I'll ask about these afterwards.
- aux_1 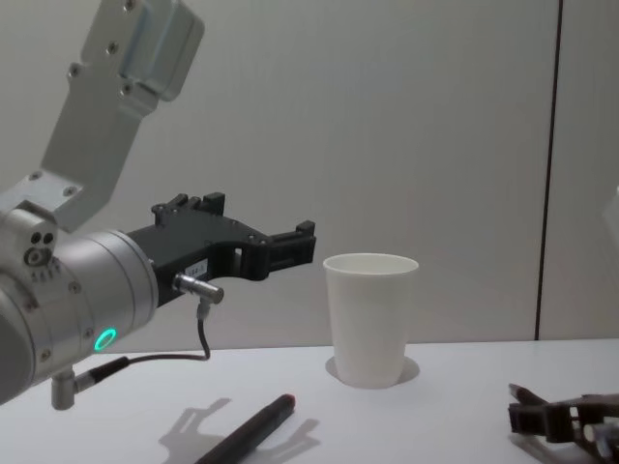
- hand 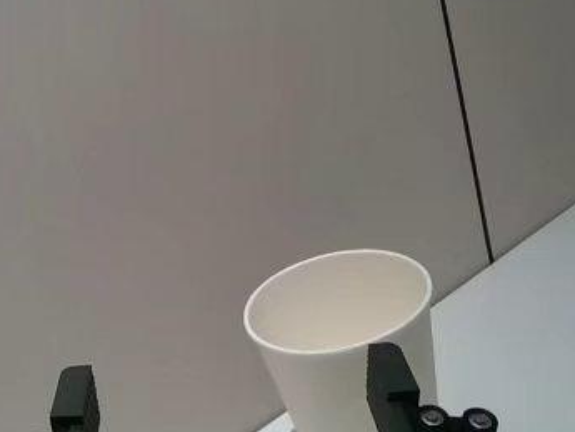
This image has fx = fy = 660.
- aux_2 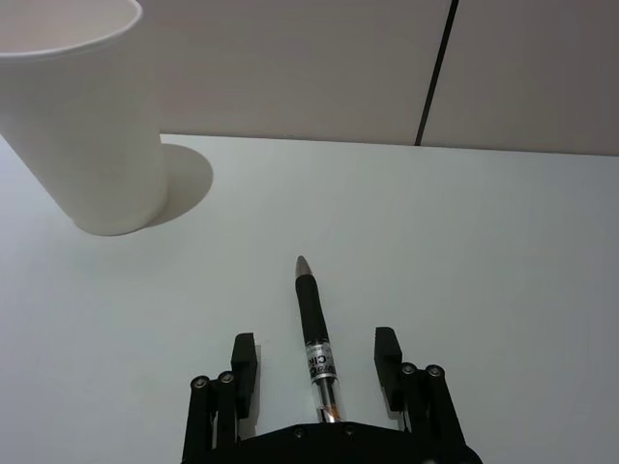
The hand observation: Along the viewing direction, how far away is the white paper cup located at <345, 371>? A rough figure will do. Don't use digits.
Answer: Two hundred ninety millimetres
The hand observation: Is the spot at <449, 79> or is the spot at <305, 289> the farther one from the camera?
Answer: The spot at <449, 79>
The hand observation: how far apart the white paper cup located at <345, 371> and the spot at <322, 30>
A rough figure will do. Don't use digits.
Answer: Two hundred ten millimetres
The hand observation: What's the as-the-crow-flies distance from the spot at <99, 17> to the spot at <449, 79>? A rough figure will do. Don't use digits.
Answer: Two hundred sixty-one millimetres
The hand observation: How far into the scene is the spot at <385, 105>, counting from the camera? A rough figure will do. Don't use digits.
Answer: Four hundred forty millimetres
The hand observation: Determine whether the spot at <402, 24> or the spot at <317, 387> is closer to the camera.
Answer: The spot at <317, 387>
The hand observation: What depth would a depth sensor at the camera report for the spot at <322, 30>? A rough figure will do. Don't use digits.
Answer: Four hundred millimetres
